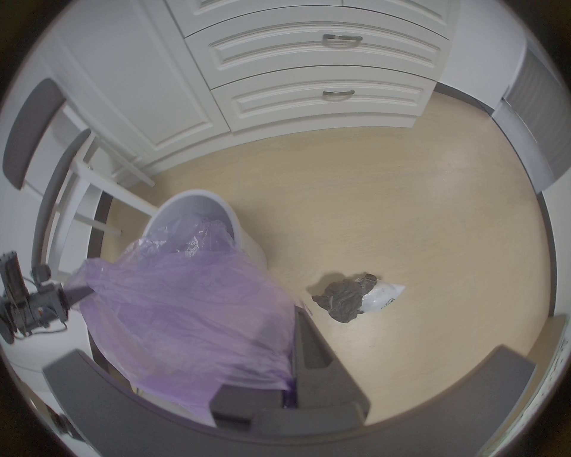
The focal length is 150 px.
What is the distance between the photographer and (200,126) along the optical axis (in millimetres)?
465

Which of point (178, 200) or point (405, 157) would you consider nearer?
point (178, 200)

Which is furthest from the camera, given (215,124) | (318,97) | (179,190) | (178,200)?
(179,190)

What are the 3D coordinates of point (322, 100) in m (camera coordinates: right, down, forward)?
(0.127, -0.436, 0.425)

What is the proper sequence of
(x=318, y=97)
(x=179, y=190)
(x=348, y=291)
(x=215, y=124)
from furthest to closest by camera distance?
1. (x=179, y=190)
2. (x=215, y=124)
3. (x=318, y=97)
4. (x=348, y=291)

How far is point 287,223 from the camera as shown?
1.492 feet

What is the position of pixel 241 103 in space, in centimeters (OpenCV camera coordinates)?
(-14.2, -41.1, 41.1)

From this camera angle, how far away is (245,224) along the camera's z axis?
474 mm

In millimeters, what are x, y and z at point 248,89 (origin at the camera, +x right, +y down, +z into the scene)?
(-112, -428, 368)

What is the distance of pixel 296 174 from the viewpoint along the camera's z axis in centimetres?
50.5

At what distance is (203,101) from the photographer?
1.224 ft

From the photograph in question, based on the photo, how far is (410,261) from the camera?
36.8 cm

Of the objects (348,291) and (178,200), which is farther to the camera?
(348,291)

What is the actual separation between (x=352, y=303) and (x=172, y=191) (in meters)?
0.77

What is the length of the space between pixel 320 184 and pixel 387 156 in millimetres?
293

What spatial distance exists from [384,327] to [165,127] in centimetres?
96.3

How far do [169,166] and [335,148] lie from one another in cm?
76.1

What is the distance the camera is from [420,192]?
42.2 centimetres

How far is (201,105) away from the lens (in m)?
0.38

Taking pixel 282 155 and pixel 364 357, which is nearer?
pixel 364 357

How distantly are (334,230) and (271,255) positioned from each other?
0.19 metres

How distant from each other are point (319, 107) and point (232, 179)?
40.7 cm

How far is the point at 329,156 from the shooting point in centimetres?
51.1
